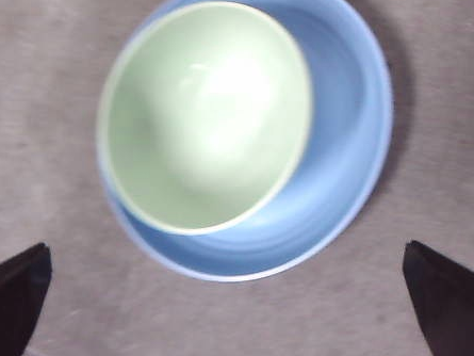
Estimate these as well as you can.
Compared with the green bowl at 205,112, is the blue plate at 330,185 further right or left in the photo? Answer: right
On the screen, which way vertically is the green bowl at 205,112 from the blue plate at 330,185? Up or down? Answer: up
